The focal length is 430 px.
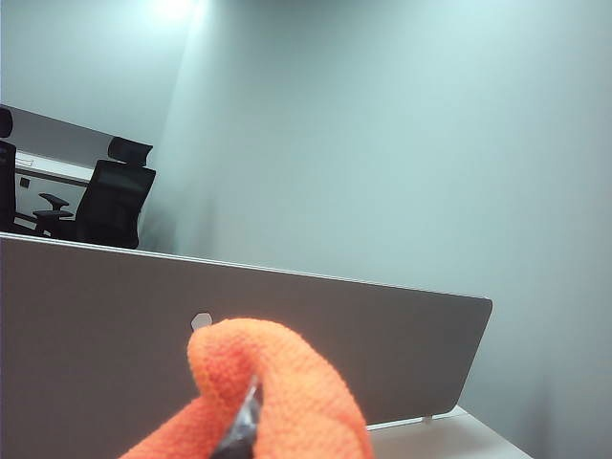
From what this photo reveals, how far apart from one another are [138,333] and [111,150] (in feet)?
9.165

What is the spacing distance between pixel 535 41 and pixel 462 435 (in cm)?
121.4

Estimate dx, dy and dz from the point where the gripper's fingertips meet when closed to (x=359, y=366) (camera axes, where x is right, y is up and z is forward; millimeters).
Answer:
(100, -239, 787)

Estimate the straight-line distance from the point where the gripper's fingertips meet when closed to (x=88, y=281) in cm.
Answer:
52.1

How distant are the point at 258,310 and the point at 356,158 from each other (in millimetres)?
1403

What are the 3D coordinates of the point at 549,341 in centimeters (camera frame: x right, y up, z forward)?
(67.0, -31.7, 124.3)

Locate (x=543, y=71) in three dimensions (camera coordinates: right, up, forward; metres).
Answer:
(0.718, 0.499, 1.366)

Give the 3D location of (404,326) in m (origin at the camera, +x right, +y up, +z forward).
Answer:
(0.195, -0.206, 0.932)

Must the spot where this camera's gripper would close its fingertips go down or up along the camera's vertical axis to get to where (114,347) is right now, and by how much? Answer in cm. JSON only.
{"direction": "down", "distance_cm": 11.8}

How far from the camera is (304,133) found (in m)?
2.356

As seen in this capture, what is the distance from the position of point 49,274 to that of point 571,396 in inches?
50.09

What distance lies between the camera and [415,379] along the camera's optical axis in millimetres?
1009

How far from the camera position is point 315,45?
7.926ft

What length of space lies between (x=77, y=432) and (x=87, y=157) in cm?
345.0

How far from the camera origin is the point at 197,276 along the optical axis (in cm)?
62.3

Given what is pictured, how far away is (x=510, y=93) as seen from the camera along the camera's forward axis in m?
1.445

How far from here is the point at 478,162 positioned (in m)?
1.499

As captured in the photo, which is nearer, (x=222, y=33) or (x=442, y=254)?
(x=442, y=254)

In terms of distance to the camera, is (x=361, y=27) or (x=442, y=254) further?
(x=361, y=27)

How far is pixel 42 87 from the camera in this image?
334.2 cm

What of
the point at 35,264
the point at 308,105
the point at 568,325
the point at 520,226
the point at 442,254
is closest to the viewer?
the point at 35,264

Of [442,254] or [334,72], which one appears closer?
[442,254]

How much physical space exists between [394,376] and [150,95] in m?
3.611

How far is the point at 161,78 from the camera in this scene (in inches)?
151.03

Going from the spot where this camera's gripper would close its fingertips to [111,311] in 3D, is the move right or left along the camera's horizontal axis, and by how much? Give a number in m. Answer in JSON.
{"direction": "left", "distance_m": 0.254}

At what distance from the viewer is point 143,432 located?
25.33 inches

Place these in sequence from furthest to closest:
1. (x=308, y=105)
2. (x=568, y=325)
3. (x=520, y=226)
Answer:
(x=308, y=105) → (x=520, y=226) → (x=568, y=325)
